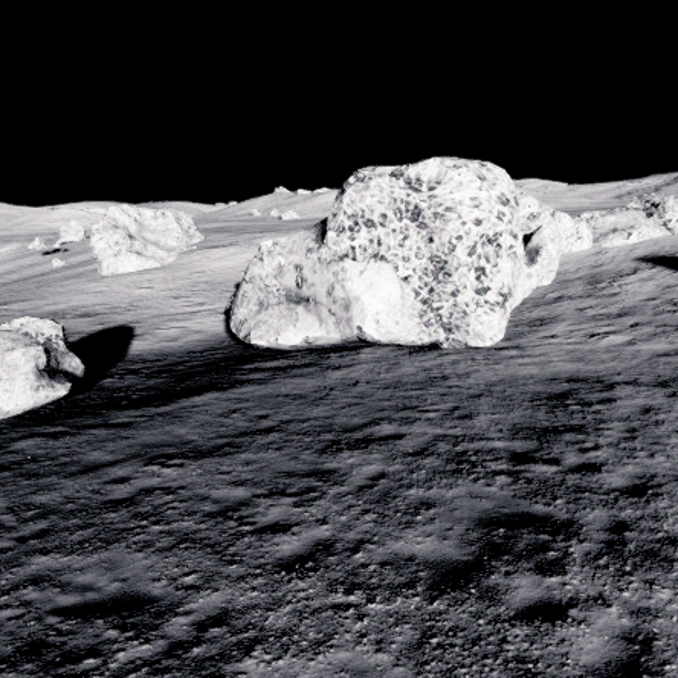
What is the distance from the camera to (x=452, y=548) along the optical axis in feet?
22.7

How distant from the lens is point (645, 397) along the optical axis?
482 inches

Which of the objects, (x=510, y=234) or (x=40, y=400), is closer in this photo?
(x=40, y=400)

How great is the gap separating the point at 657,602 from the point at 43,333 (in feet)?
63.3

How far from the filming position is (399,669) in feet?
16.4

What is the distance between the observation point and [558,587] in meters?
5.95

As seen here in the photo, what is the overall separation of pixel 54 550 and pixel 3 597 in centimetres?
107

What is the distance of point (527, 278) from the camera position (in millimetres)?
24236

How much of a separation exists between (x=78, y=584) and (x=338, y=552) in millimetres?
3543

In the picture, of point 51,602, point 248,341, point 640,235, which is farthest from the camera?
point 640,235

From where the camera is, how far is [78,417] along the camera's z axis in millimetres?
15104

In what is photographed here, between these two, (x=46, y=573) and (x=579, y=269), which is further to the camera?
(x=579, y=269)

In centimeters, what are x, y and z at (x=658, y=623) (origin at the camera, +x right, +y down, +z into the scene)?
(361, 321, 523)

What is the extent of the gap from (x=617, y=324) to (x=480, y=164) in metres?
8.78

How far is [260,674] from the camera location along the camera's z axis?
5112 millimetres

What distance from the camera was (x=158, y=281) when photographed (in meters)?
51.1

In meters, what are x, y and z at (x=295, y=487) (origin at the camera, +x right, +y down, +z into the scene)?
(-0.78, 2.78, 9.17)

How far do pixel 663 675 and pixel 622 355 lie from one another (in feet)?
44.1

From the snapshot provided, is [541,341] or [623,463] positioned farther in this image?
[541,341]

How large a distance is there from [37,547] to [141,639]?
3212 mm

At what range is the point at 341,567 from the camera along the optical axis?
22.1ft

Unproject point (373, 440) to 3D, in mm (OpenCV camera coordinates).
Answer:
(817, 2327, 11121)

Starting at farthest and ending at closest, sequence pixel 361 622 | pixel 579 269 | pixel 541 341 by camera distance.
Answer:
pixel 579 269
pixel 541 341
pixel 361 622
